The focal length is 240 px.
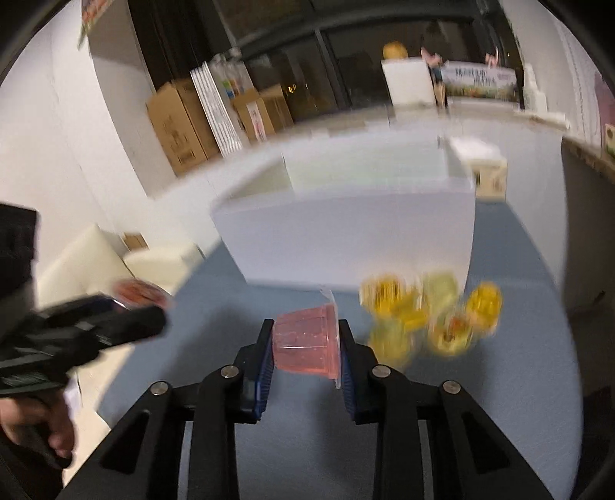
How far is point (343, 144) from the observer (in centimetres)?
34.0

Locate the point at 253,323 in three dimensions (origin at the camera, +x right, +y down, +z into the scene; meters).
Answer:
(-0.058, 0.067, 0.266)

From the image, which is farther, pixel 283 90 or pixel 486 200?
pixel 283 90

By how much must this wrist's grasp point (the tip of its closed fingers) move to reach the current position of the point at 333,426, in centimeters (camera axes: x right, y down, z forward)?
(2.2, 8.8, 2.4)

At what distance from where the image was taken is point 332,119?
689 mm

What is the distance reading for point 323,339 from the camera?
0.331 ft

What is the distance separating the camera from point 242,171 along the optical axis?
1.957ft

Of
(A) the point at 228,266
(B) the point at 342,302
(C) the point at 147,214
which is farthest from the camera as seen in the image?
(C) the point at 147,214

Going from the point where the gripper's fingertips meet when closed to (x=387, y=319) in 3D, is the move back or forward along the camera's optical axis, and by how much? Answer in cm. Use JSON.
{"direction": "forward", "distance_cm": 5.5}

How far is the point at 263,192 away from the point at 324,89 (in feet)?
2.66

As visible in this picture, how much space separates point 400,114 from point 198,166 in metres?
0.74

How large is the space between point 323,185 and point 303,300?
22.7 cm

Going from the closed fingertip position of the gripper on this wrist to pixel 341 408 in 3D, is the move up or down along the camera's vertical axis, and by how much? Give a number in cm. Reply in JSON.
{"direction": "down", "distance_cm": 7.7}

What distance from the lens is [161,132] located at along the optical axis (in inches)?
29.88

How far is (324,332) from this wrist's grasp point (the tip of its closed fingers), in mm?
28

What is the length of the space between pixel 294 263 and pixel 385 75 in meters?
0.77

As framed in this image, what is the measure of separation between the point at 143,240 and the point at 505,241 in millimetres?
1343

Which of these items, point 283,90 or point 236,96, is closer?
point 236,96

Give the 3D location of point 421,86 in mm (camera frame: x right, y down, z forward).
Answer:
(402, -607, 550)

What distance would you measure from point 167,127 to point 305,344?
104.3 centimetres

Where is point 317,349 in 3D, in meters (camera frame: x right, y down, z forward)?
(0.006, 0.036, 0.098)

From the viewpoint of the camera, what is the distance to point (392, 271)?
21.8cm

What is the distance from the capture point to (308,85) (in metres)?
0.82

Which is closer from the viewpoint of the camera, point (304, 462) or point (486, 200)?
point (304, 462)

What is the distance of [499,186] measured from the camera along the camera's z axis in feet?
0.90

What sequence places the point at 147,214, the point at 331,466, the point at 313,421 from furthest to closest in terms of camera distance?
the point at 147,214, the point at 313,421, the point at 331,466

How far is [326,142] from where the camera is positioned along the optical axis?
1.560 feet
